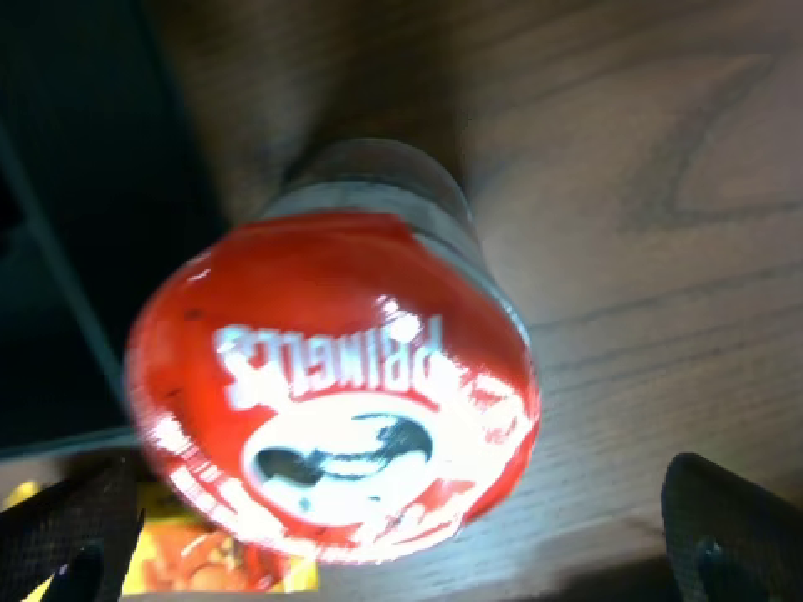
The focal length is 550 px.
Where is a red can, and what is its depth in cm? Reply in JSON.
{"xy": [333, 390], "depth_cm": 8.2}
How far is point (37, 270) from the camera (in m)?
0.191
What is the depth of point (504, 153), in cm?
17.4
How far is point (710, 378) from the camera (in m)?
0.204
